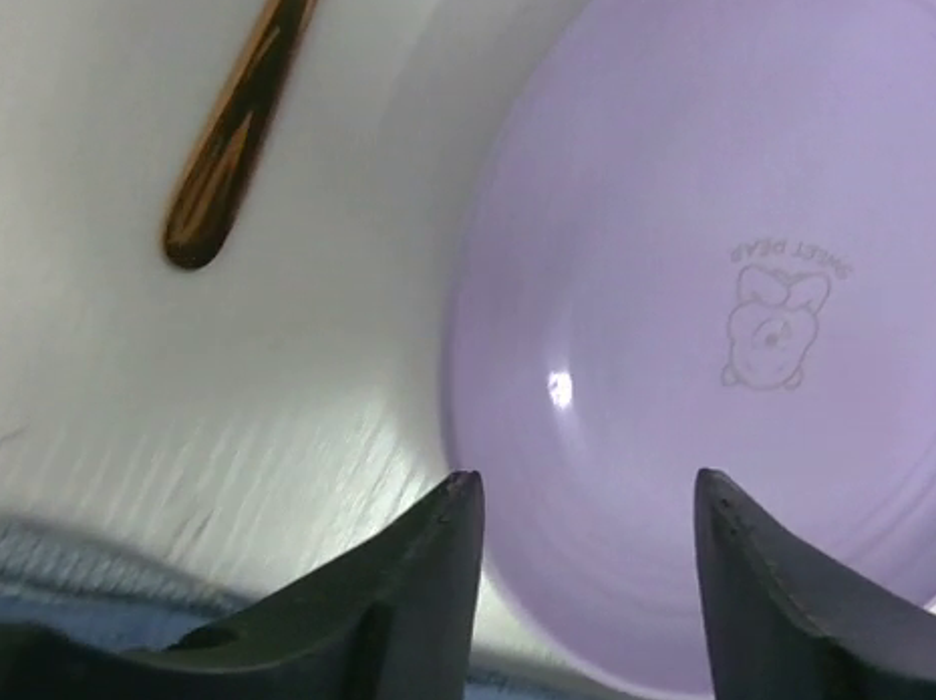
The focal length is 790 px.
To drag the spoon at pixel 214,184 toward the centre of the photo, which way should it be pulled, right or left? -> Right
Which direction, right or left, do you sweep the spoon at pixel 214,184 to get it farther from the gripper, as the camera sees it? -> Left
